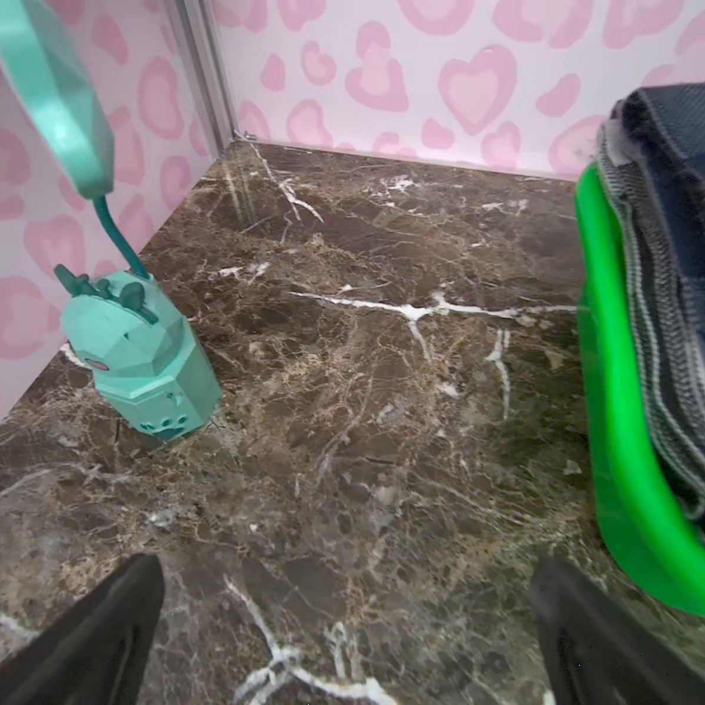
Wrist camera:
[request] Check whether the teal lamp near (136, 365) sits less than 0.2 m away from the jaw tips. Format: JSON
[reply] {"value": true}
